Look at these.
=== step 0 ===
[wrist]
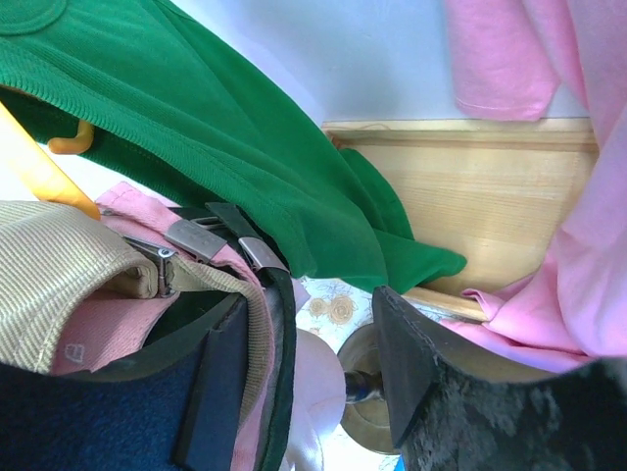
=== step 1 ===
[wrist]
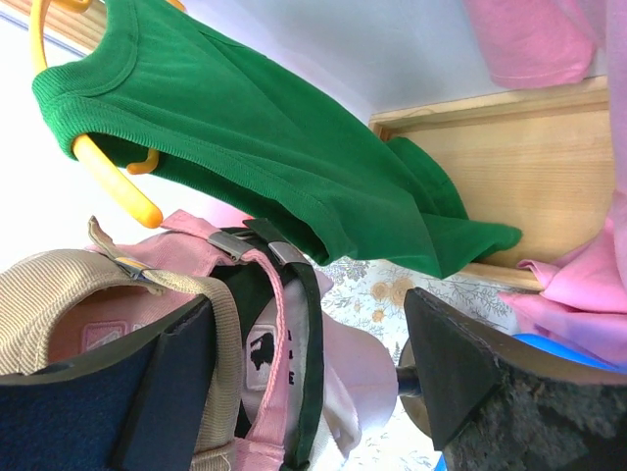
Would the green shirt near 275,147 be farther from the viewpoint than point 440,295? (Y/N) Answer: N
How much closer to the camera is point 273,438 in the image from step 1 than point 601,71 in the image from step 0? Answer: 7.1 cm
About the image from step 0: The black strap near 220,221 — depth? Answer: approx. 16.2 cm
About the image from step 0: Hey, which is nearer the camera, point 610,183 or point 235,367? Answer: point 235,367
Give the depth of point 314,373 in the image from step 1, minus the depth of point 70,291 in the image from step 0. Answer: 5.5 cm
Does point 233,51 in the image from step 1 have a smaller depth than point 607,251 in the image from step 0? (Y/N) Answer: N
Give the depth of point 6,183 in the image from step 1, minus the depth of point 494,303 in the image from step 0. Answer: 18.4 cm
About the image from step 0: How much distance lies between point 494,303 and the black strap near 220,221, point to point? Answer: approx. 33.7 cm
